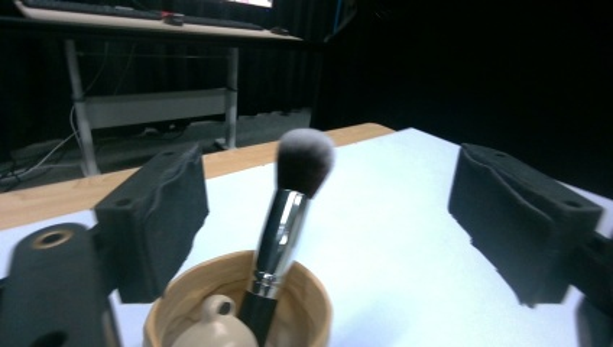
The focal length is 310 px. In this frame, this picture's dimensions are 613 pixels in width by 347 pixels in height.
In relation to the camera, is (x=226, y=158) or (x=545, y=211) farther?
(x=226, y=158)

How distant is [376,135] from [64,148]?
5.722 ft

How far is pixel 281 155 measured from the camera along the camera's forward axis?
0.158 metres

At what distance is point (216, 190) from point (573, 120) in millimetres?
823

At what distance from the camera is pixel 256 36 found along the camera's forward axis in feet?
4.040

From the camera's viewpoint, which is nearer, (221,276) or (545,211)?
(545,211)

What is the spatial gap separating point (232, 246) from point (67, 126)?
180.7 cm

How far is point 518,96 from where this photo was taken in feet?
2.677

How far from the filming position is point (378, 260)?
0.941 feet

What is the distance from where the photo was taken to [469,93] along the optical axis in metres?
0.930

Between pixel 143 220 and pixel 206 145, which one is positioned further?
pixel 206 145

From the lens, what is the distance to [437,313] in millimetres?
242

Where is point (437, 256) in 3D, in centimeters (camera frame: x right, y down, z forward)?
(12.8, 8.1, 30.5)

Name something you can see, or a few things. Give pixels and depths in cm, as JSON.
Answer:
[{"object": "cup", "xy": [304, 304], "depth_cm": 15.4}, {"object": "brush", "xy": [289, 217], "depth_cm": 15.0}]

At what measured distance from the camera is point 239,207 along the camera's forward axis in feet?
1.082

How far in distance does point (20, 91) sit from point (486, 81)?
1917mm

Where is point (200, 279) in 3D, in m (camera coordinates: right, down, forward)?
(-0.050, 0.049, 0.146)

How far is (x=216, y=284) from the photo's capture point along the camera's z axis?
15.4 cm
